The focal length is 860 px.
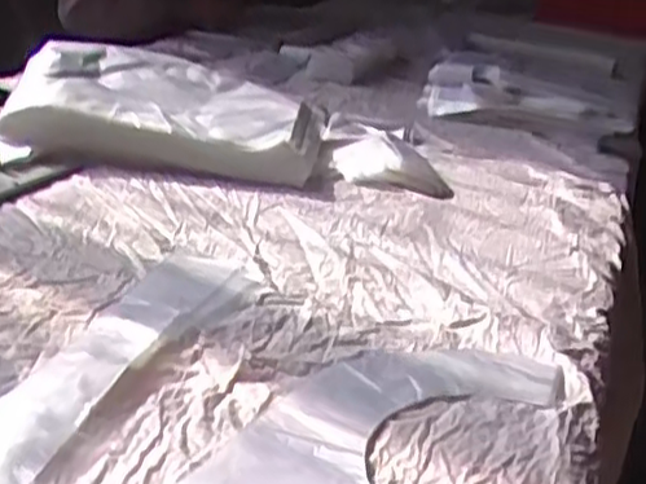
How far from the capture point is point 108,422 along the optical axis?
55.3 cm

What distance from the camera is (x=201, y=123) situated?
3.410ft

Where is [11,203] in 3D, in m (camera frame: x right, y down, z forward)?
(-0.318, -0.039, 0.875)

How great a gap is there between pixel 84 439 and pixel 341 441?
0.161 m

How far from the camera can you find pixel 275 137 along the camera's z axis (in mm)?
1009

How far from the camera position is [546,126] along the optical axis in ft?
4.361

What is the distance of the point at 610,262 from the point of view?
3.003 ft

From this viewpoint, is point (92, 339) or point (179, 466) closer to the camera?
point (179, 466)

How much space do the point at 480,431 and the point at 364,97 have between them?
0.883m

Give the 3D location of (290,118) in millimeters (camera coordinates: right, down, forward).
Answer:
(-40, -152, 1063)

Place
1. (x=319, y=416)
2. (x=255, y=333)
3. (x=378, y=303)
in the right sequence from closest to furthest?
(x=319, y=416), (x=255, y=333), (x=378, y=303)

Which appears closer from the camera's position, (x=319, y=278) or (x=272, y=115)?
(x=319, y=278)

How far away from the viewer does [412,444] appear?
566mm

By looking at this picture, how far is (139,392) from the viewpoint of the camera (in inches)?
23.28

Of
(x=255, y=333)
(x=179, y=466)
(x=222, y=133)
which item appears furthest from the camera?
(x=222, y=133)

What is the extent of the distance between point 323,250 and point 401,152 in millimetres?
265

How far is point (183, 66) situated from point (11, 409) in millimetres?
708

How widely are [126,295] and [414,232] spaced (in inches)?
13.07

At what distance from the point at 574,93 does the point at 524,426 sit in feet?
2.965

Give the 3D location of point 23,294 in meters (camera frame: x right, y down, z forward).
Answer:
(-0.245, 0.043, 0.703)

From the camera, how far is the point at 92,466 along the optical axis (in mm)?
515

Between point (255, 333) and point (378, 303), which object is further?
point (378, 303)

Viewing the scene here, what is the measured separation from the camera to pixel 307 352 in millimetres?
664
